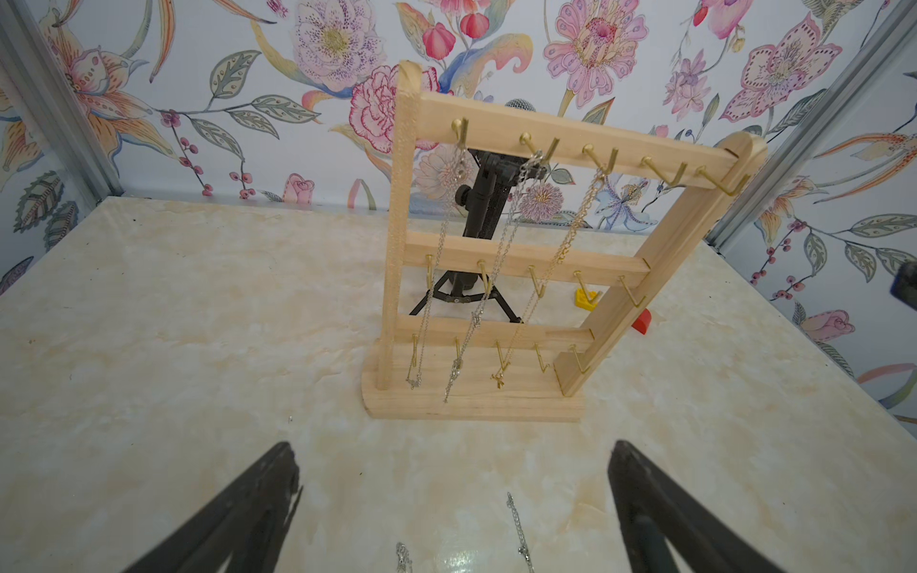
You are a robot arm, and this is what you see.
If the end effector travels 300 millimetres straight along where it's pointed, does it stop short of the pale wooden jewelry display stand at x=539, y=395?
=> No.
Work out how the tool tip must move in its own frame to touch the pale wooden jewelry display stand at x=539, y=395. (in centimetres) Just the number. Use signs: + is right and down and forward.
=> [9.6, 18.2, 20.2]
